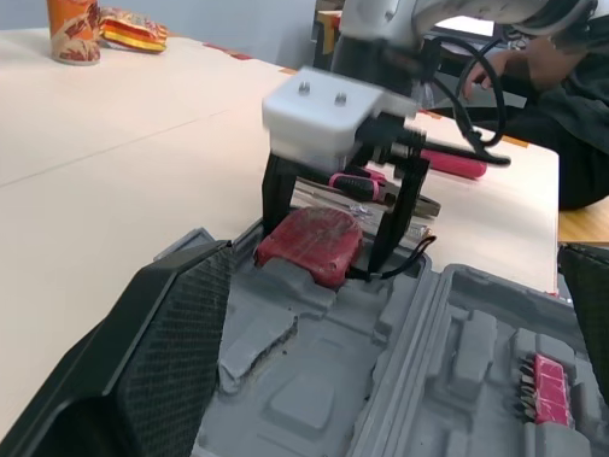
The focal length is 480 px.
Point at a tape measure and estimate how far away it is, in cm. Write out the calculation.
Pixel: (311, 242)
Endpoints: (273, 229), (356, 255)
Size in pixels = √((356 − 273)² + (255 − 229)²) = 87 px
True size ≈ 5.6 cm
Depth = focal length × true size / size in pixels = 480 × 5.6 / 87 = 30.9 cm
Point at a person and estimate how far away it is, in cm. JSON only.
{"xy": [595, 80], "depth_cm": 93.0}
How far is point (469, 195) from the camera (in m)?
0.476
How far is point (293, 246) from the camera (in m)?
0.295
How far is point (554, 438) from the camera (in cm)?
21.5
